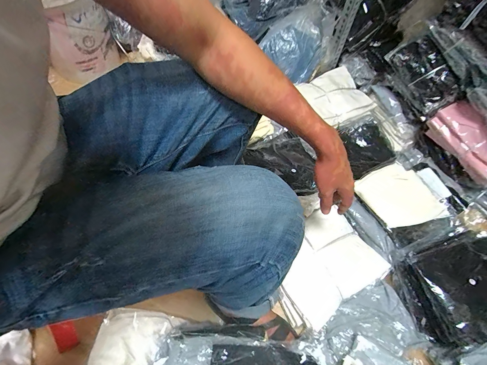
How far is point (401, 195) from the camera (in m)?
0.704
